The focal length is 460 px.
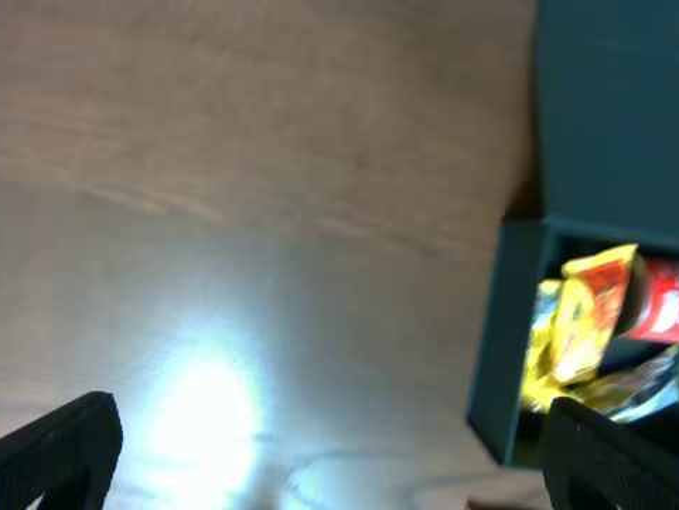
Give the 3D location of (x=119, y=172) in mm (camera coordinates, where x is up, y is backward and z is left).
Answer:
(71, -389, 190)

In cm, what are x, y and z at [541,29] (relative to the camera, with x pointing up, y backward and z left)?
(19.4, -39.7, -17.3)

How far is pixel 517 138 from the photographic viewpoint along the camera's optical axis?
1.327 feet

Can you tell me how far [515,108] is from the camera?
403 millimetres

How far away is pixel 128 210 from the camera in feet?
1.282

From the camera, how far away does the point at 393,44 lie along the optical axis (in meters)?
0.394

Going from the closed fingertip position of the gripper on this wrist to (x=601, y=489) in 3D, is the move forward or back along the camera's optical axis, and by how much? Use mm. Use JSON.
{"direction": "back", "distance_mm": 18}

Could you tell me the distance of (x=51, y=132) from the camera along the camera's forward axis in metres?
0.384

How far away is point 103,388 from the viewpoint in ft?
1.311

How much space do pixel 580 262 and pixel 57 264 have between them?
17.04 inches

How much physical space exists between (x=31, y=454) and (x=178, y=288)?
13.49 inches

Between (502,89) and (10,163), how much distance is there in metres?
0.429

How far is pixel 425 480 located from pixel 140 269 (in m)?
0.318

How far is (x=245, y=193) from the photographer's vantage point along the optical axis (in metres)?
0.395

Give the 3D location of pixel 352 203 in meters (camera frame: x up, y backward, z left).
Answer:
(0.045, -0.400, -0.011)

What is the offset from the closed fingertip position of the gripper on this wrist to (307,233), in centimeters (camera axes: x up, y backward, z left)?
(5.3, -30.5, 2.4)

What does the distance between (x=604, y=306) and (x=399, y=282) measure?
0.161 meters

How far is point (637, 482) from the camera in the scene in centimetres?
6.8

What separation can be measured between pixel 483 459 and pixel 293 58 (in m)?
0.394

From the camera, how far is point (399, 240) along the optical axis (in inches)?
15.92

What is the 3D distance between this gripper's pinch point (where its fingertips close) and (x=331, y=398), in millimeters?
329

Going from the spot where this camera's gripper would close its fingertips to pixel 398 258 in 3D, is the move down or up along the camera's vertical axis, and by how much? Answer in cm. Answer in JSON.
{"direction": "up", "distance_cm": 3.1}
